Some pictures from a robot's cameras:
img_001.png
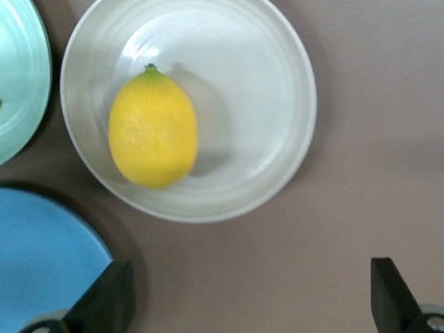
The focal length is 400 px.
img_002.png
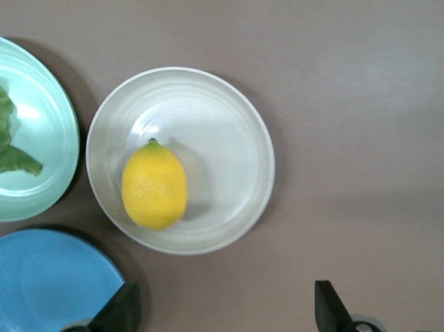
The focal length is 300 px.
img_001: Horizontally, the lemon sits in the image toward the left.
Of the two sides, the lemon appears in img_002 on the left.
